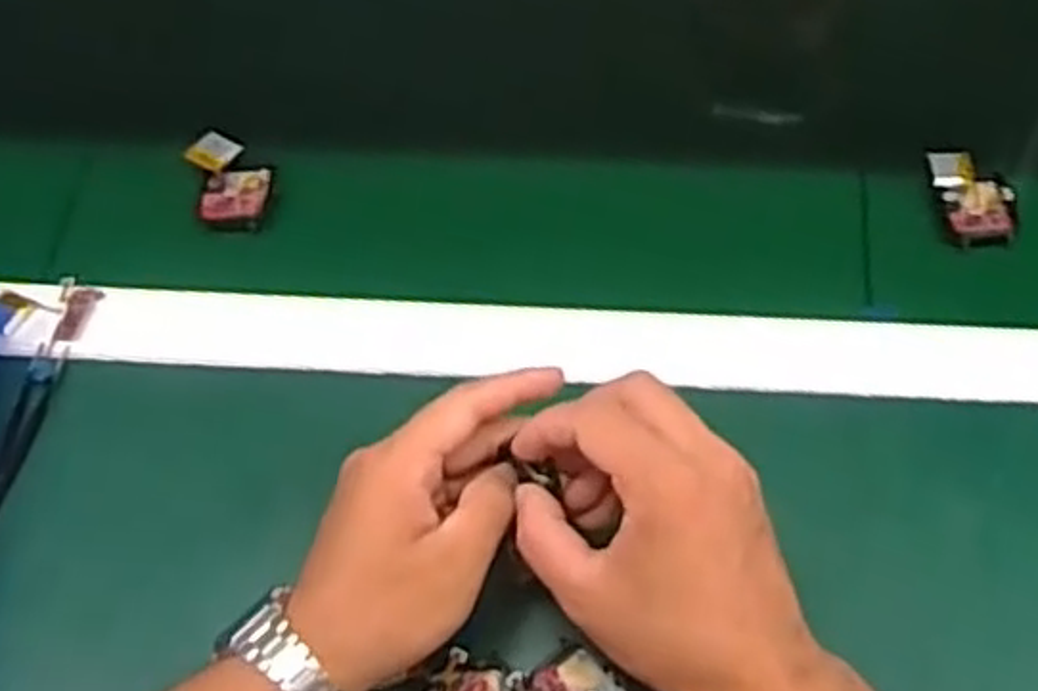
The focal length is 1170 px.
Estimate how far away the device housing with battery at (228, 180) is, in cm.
60.6
